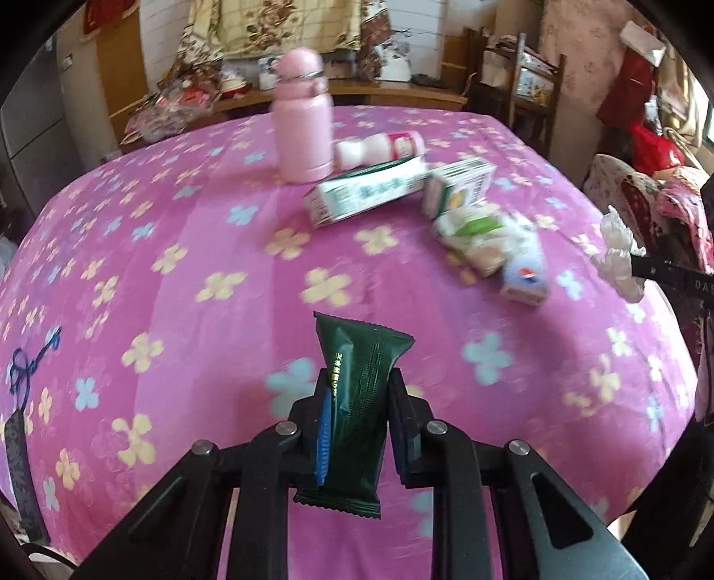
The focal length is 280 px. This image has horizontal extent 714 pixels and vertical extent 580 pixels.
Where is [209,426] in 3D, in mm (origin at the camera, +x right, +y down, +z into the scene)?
(-93, 76, 144)

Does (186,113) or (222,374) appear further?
(186,113)

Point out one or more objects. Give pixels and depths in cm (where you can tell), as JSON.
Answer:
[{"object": "wooden chair", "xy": [522, 89]}, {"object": "tissue", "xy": [618, 254]}, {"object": "pink flowered tablecloth", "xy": [179, 268], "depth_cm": 22.2}, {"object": "dark green snack wrapper", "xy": [357, 428], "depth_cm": 9.4}]

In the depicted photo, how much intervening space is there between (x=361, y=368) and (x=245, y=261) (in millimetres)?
171

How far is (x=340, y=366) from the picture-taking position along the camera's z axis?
0.104 m

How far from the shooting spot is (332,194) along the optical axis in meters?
0.209

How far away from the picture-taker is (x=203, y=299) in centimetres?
20.2

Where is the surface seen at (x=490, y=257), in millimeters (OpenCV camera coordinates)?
(111, -41, 205)

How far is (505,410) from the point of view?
6.08 inches

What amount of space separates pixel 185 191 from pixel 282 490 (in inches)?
15.85

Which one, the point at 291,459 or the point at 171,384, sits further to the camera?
the point at 171,384

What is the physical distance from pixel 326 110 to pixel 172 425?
0.327 metres

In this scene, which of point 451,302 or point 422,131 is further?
point 422,131

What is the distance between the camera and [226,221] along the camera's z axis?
26.2cm

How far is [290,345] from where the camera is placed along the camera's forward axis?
181 millimetres

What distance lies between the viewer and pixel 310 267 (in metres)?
0.223

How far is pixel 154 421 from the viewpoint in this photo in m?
0.140

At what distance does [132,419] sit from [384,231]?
0.270 meters
